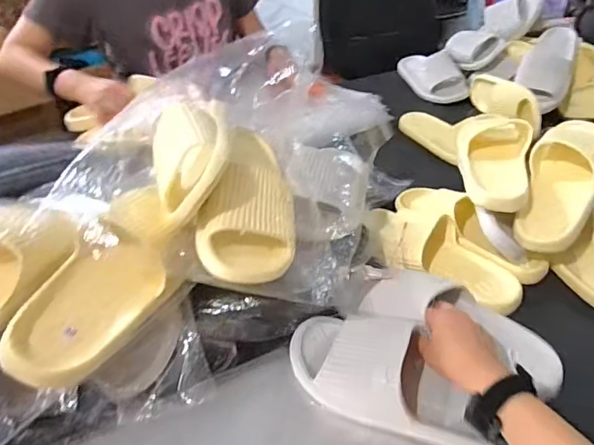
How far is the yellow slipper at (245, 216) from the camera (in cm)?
53.5
